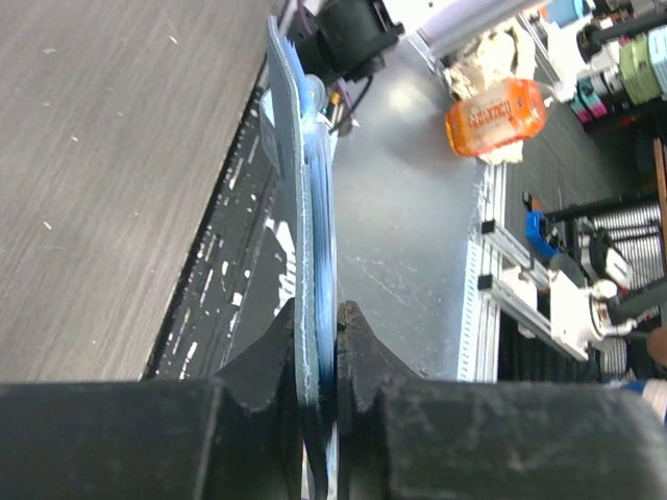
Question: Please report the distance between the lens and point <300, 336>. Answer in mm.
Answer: 100 mm.

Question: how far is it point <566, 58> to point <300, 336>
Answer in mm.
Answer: 1487 mm.

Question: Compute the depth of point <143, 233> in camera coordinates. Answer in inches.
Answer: 15.6 in.

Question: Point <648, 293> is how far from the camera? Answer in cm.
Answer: 91.6 cm.

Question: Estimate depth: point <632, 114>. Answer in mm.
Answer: 4250 mm.

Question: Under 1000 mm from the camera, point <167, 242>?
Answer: Yep.

